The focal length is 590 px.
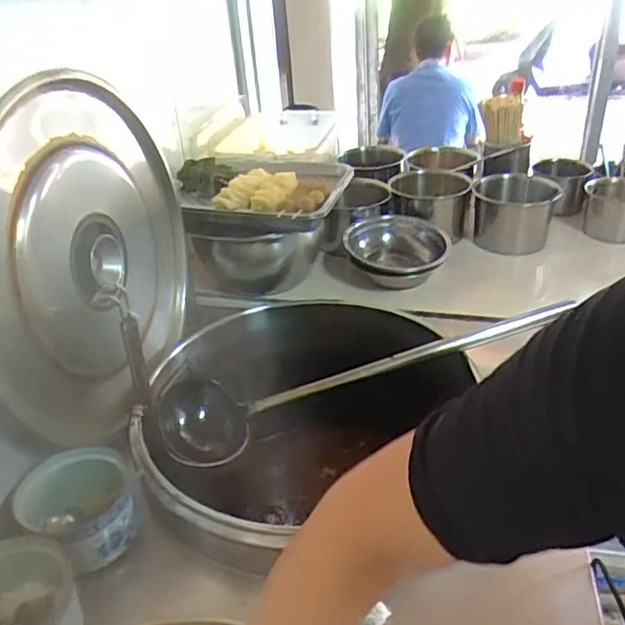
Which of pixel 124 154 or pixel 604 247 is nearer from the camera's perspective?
pixel 124 154

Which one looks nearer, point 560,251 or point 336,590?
point 336,590

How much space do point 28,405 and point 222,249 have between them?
48.7cm

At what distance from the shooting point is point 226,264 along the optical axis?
1.11 m

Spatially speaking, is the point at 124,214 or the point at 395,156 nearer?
the point at 124,214

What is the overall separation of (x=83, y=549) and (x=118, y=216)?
48.3 centimetres

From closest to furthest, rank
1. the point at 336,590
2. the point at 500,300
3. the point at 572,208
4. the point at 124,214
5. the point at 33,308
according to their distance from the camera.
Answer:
the point at 336,590, the point at 33,308, the point at 124,214, the point at 500,300, the point at 572,208

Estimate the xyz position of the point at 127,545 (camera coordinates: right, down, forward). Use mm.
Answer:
(-207, 260, 663)

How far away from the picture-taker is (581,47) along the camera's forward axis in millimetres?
1445

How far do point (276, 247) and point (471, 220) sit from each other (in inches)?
21.19

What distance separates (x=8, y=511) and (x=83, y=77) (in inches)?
19.51

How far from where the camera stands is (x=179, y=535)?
70.3 centimetres

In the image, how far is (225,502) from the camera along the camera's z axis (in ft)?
3.35

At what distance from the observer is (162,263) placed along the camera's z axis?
1.03m

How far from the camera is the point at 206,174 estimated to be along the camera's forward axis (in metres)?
1.13

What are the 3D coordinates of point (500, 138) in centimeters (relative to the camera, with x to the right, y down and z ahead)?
(45.9, -42.6, 144.8)

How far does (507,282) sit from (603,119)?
560 mm

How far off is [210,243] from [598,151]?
1.03m

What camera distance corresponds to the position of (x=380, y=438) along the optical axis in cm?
113.3

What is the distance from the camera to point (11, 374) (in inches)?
24.94

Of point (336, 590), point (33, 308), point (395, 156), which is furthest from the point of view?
point (395, 156)

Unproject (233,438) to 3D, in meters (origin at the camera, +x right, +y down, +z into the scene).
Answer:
(-0.111, 0.177, 0.834)

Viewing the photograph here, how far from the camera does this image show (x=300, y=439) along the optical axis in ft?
3.63
